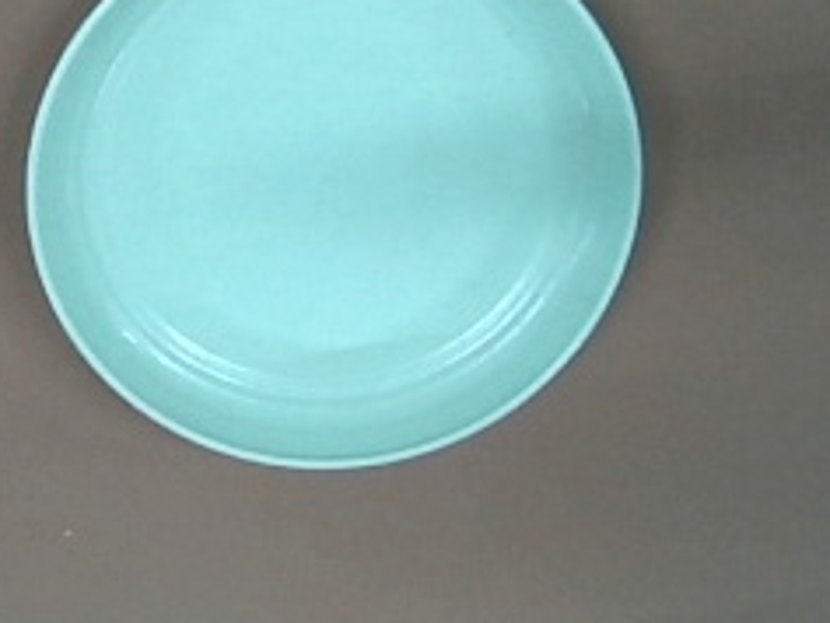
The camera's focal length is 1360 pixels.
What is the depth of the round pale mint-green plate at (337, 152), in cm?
43.9
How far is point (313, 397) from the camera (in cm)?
48.2
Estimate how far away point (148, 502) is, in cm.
51.0
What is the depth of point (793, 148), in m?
0.46
